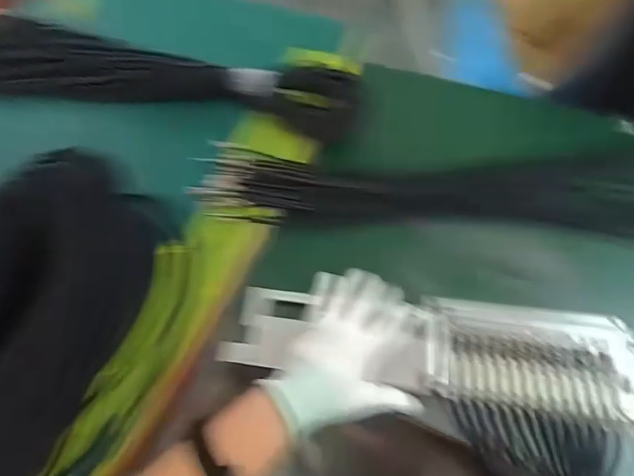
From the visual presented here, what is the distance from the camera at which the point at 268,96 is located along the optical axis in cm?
63.4

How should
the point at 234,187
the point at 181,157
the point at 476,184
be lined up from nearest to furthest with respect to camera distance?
the point at 234,187
the point at 181,157
the point at 476,184

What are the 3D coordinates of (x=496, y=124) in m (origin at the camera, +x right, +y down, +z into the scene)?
(0.260, -0.166, 0.640)

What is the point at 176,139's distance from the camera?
59.3cm

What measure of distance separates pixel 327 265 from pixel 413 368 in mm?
164

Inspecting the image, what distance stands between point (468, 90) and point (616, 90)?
271mm

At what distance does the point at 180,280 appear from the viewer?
471mm

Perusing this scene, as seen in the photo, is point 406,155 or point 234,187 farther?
point 406,155

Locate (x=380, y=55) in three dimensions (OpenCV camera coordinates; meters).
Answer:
(0.273, -0.799, 1.880)

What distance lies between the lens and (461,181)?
2.243ft

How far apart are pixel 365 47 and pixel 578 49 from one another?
4.441 ft

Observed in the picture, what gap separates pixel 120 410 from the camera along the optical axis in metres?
0.40

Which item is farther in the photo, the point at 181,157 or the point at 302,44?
the point at 302,44

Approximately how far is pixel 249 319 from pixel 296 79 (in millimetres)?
354

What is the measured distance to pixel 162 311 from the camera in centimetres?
45.3

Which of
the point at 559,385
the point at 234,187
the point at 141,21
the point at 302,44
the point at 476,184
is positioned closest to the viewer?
the point at 559,385

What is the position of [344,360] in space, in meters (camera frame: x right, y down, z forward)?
(0.026, 0.119, 0.416)

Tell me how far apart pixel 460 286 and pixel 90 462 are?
44.4 centimetres

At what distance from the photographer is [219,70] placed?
601mm

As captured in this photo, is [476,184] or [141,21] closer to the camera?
[476,184]

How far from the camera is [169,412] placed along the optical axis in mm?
416

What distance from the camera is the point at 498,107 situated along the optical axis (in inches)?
24.94

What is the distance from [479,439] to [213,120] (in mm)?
519
